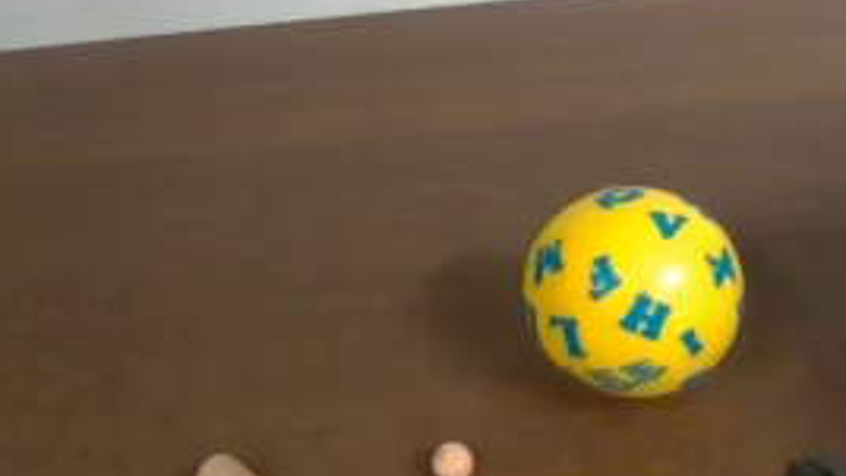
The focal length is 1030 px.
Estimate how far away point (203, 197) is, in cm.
46.5
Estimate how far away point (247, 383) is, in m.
0.358
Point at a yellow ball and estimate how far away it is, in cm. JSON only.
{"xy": [629, 282], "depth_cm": 29.8}
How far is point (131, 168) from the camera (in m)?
0.492
